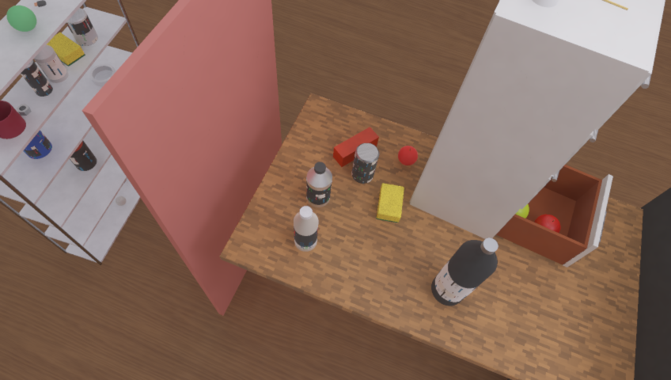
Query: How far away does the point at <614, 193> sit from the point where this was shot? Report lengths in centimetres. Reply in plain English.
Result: In this image, the depth of the point at <614, 193> is roughly 235 cm.
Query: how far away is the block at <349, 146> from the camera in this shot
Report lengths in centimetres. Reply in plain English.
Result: Looking through the camera, the block at <349, 146> is about 132 cm away.
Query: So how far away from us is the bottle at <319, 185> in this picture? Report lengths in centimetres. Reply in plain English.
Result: In camera coordinates, the bottle at <319, 185> has a depth of 117 cm.
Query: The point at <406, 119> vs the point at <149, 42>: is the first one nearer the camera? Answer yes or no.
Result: No
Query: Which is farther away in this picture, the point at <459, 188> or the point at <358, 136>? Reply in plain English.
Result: Between the point at <459, 188> and the point at <358, 136>, the greater distance from the camera belongs to the point at <358, 136>.
